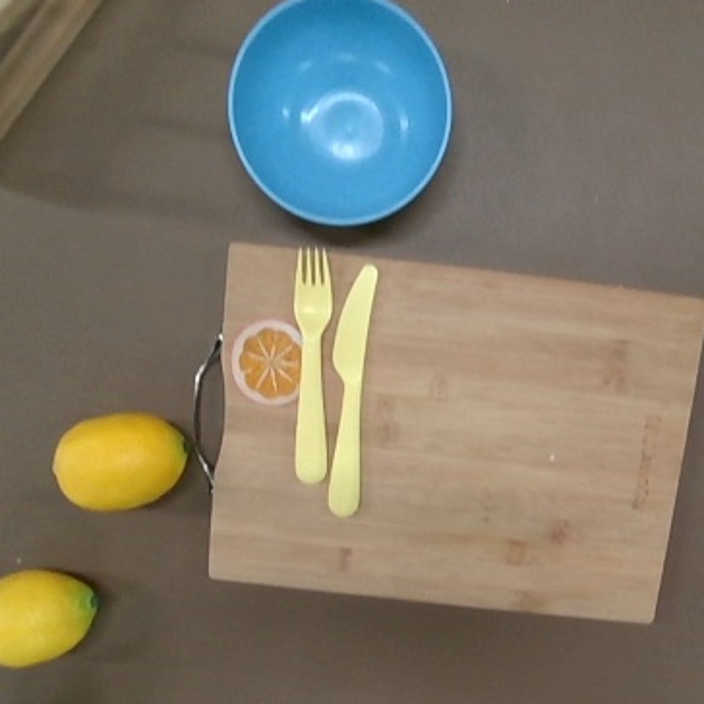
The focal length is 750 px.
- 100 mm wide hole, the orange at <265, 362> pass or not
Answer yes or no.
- Yes
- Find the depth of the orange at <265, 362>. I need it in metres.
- 0.514 m
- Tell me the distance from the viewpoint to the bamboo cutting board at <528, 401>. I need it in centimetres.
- 52.5 cm
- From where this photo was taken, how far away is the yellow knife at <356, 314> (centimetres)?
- 50.9 cm
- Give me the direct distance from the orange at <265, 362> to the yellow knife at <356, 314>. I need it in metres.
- 0.071 m
